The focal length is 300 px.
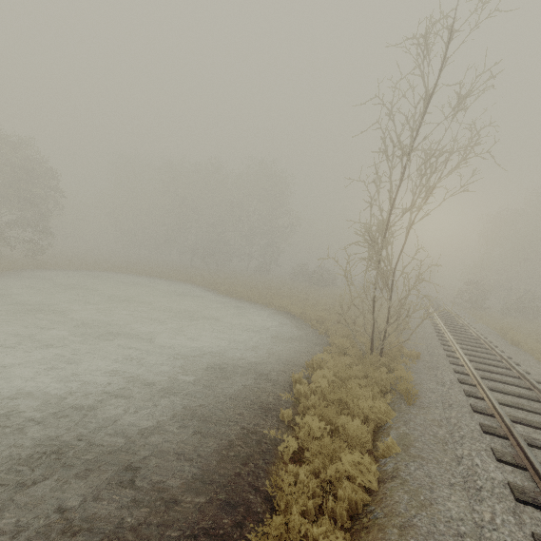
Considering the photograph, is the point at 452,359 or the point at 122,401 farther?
the point at 452,359

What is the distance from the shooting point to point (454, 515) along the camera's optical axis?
4.11 m

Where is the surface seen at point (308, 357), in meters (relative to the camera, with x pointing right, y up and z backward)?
(1.45, -3.39, -11.71)

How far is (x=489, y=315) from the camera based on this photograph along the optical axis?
1111 inches

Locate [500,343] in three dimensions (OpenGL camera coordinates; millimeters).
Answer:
(11959, -3840, -16059)

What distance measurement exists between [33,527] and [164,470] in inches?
69.0

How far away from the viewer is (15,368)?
8.08 meters

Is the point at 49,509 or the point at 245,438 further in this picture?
the point at 245,438

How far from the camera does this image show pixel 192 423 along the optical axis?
6475 millimetres

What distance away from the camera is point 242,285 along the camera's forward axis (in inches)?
1202

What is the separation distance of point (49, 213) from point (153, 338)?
25.0 m

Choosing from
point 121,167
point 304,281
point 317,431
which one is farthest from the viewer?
point 121,167

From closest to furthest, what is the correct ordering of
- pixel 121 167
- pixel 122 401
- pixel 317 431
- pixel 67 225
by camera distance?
pixel 317 431, pixel 122 401, pixel 121 167, pixel 67 225

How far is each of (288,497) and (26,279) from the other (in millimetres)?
25197

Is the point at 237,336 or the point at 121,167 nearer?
the point at 237,336

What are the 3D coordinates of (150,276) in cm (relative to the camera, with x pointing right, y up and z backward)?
(-1284, -66, -3222)

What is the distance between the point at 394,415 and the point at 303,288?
2875 centimetres

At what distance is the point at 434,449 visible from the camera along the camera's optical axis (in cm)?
563

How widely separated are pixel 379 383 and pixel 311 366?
2282 mm

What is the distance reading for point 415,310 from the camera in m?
11.7

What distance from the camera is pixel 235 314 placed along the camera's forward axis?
18441mm
